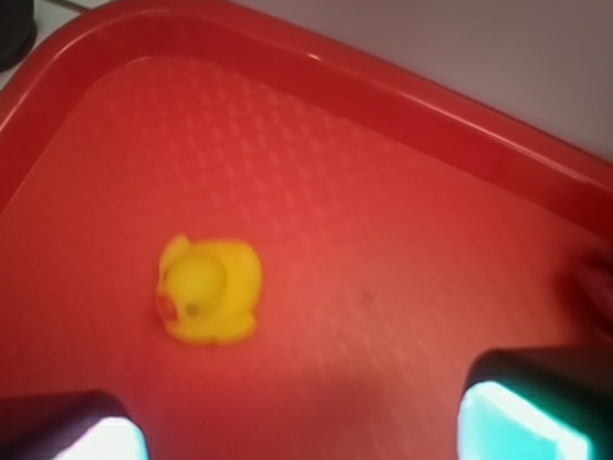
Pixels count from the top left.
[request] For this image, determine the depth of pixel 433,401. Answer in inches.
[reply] I'd estimate 5.2 in.
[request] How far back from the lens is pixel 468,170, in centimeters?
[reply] Estimated at 15.5 cm.
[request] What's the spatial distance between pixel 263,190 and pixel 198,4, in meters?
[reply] I'd say 0.073 m.
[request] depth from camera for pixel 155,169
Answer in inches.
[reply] Its depth is about 5.9 in.
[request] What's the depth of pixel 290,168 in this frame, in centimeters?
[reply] 15.3 cm, roughly.
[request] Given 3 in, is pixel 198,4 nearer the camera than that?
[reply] No.
